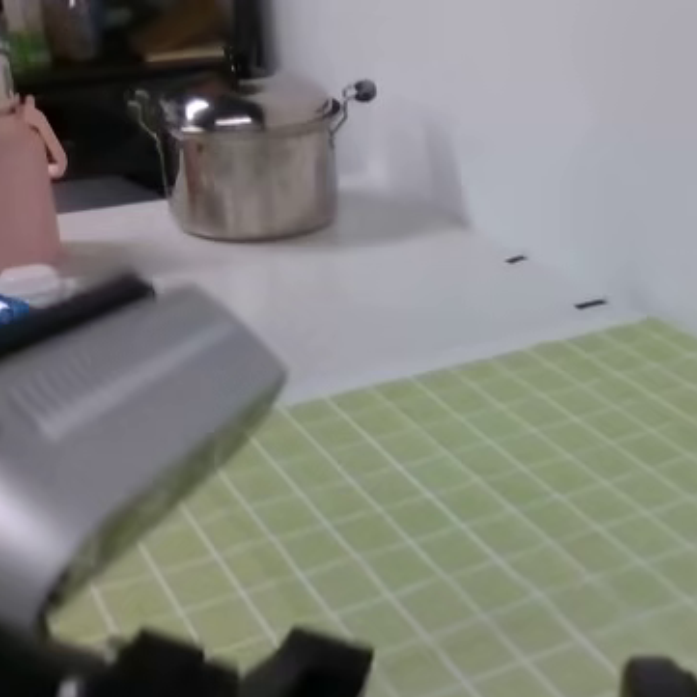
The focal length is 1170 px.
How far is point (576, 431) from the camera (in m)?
0.91
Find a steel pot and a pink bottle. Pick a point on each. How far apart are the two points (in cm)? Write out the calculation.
Steel pot: at (250, 165), depth: about 129.6 cm
Pink bottle: at (0, 153), depth: about 119.3 cm
Difference across the image: about 23.4 cm
Depth difference = 129.6 - 119.3 = 10.3 cm
Straight-line distance = sqrt(difference across the image^2 + depth difference^2) = sqrt(23.4^2 + 10.3^2) = 25.6 cm
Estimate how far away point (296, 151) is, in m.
1.31
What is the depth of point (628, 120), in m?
1.07
